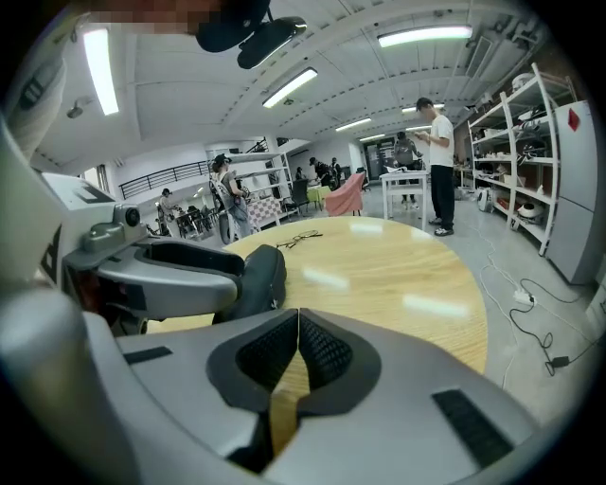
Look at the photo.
**Question:** Is the point at (289, 190) less than 700cm from the camera?
a) No
b) Yes
**Answer:** b

**Question:** Is the point at (394, 302) less than 7cm from the camera?
a) No
b) Yes
**Answer:** a

**Question:** Is the point at (376, 263) less than 50cm from the camera?
a) Yes
b) No
**Answer:** a

**Question:** Is the point at (246, 128) less than 700cm from the camera?
a) Yes
b) No
**Answer:** a

**Question:** Is the point at (272, 209) less than 100cm from the camera?
a) Yes
b) No
**Answer:** b

**Question:** Is the point at (395, 299) less than 8cm from the camera?
a) Yes
b) No
**Answer:** b

**Question:** For this image, is the point at (389, 250) less than 35cm away from the camera?
a) No
b) Yes
**Answer:** b

